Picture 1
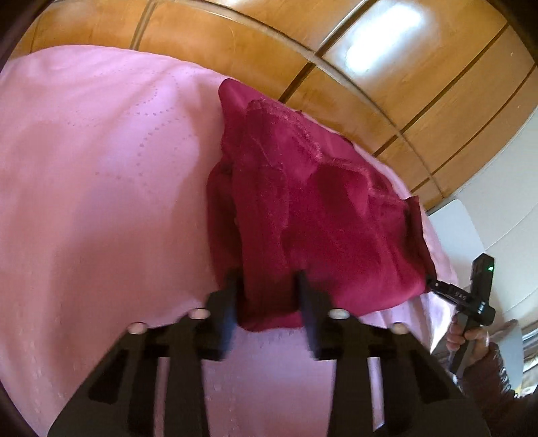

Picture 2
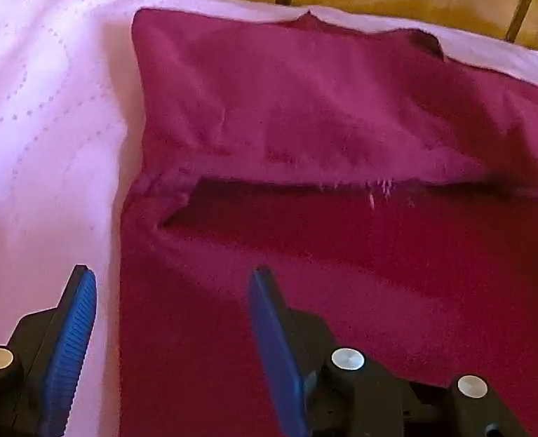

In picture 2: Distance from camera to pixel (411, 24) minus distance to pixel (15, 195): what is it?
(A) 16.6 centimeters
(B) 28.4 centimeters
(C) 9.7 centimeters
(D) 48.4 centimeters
(B)
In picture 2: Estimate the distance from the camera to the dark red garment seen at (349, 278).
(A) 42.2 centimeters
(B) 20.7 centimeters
(B)
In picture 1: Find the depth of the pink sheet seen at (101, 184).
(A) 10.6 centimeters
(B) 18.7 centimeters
(A)
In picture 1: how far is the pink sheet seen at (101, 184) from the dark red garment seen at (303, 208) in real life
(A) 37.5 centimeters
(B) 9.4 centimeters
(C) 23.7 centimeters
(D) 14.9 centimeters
(D)
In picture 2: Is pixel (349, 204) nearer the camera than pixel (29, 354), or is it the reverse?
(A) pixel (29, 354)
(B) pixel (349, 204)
(A)
